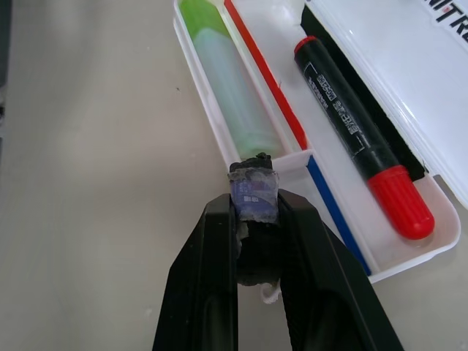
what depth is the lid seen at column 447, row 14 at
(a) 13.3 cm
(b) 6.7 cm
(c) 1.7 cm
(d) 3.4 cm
(a) 13.3 cm
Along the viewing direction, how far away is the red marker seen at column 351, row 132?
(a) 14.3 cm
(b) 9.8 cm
(a) 14.3 cm
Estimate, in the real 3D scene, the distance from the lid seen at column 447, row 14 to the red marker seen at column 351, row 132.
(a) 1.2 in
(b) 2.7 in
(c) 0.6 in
(b) 2.7 in
